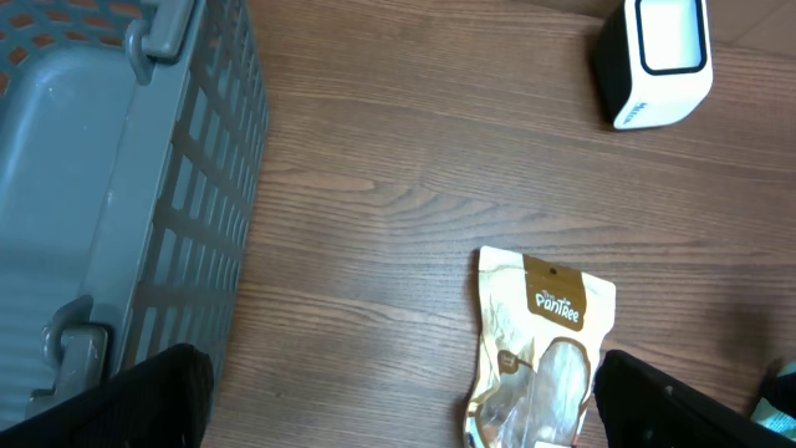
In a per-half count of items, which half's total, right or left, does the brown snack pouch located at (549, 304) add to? right
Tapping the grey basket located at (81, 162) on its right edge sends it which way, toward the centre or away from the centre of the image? away from the centre
